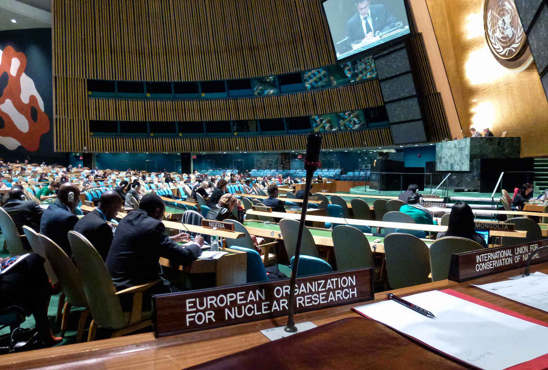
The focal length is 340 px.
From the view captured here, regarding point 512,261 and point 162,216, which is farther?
point 162,216

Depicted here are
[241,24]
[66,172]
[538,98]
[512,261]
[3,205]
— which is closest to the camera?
[512,261]

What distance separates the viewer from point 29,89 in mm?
21000

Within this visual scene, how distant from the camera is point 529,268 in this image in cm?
137

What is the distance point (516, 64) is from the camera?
1075 cm

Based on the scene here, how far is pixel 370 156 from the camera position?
19859 mm

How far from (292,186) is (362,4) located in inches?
316

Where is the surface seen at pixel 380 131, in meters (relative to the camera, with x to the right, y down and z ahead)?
(5.30, -2.66, 17.12)

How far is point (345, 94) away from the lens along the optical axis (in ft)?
58.4

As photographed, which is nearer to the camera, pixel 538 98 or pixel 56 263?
pixel 56 263

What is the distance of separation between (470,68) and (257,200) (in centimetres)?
1029

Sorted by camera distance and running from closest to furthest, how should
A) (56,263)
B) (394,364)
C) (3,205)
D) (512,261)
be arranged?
(394,364)
(512,261)
(56,263)
(3,205)

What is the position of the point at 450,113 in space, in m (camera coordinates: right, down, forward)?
(7.08, -2.86, 13.80)

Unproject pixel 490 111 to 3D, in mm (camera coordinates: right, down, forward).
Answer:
(7575, -2572, 12031)

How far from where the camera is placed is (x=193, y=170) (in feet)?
77.8

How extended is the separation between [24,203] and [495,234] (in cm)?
511

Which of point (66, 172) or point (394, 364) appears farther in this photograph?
point (66, 172)

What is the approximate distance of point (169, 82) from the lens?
21.9 metres

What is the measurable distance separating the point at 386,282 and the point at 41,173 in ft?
45.8

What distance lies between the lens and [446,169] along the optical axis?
11.9 metres

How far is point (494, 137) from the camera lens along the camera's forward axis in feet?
33.1

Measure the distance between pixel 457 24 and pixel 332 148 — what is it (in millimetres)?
8130

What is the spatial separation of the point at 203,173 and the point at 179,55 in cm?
792
